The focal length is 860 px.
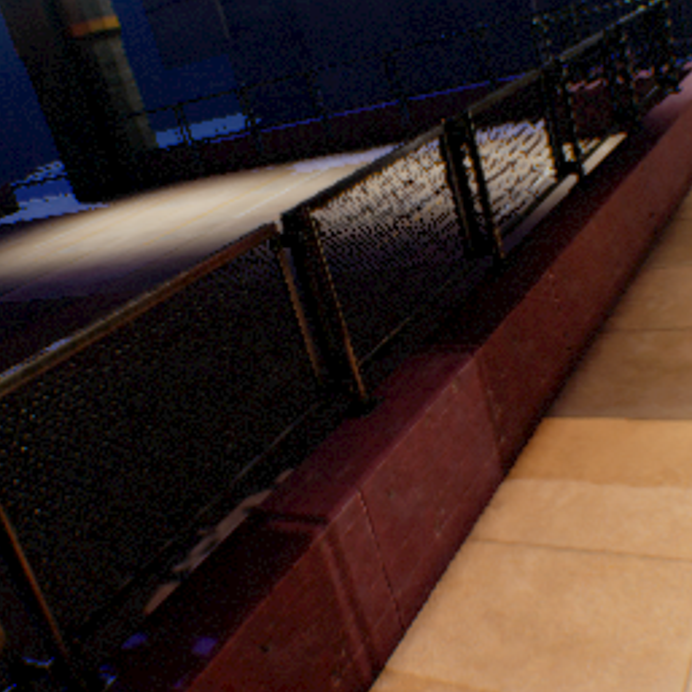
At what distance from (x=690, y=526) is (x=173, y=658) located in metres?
2.96

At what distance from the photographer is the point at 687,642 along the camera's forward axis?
412 cm

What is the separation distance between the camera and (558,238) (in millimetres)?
7255

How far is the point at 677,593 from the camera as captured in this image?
174 inches

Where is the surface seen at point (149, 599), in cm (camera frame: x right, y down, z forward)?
(-128, 164, 577)

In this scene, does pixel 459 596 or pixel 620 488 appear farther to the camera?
pixel 620 488

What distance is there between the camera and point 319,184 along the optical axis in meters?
18.6

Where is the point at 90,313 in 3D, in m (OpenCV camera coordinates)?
(-3.93, -0.53, 13.42)

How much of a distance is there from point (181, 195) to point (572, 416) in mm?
17988

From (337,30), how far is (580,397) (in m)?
28.6

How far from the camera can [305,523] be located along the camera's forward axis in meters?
4.22

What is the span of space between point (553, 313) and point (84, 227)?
57.8 ft

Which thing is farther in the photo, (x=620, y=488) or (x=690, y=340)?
(x=690, y=340)

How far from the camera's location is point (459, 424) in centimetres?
536

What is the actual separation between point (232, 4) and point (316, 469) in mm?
33452

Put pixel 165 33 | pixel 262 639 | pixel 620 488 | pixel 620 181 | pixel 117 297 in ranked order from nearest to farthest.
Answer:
1. pixel 262 639
2. pixel 620 488
3. pixel 620 181
4. pixel 117 297
5. pixel 165 33

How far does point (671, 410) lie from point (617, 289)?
7.68ft

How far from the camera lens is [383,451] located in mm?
4672

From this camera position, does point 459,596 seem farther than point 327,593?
Yes

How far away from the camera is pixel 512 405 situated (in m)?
6.04

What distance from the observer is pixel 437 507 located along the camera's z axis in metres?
5.10

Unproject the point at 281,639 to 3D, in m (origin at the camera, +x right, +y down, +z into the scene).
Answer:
(-0.28, 1.29, 3.89)

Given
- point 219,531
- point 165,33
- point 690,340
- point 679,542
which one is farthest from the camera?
point 165,33
